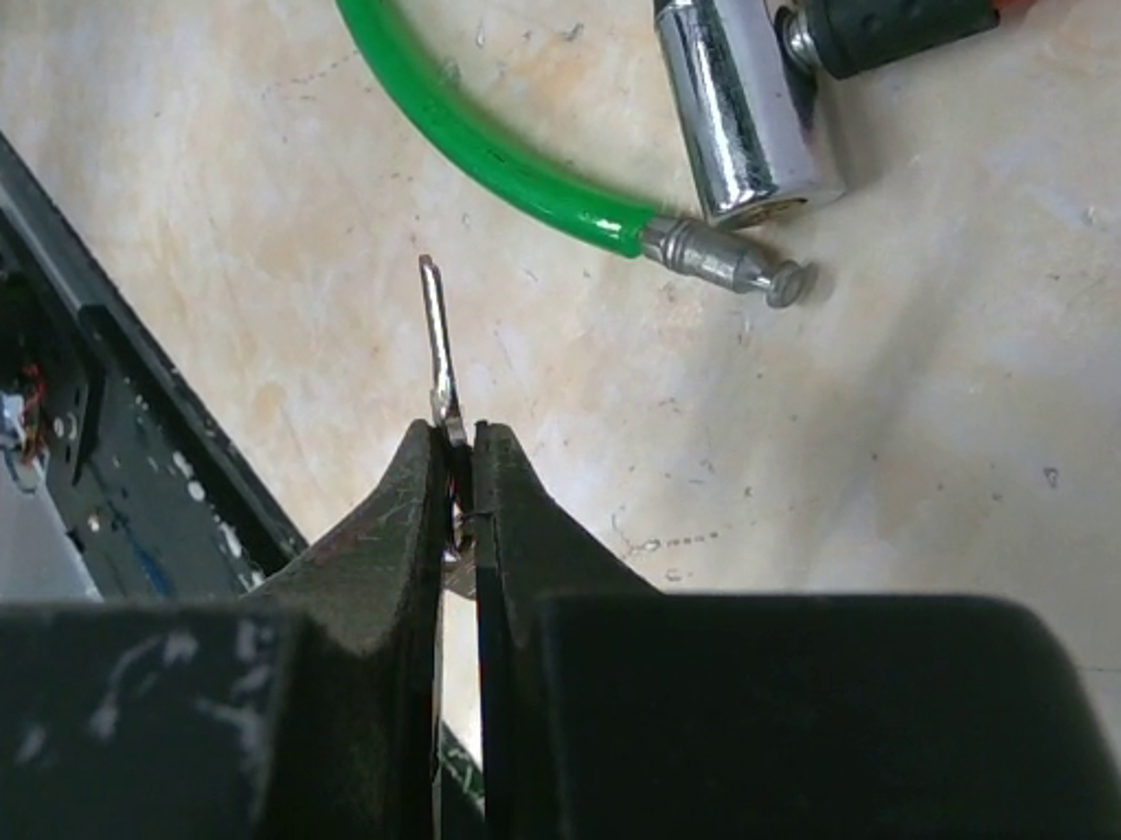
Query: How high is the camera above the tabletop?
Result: Approximately 15.5cm
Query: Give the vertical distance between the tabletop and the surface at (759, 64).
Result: Approximately 2.0cm
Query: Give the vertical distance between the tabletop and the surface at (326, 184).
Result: Approximately 0.0cm
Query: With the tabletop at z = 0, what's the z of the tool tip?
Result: Approximately 5.5cm
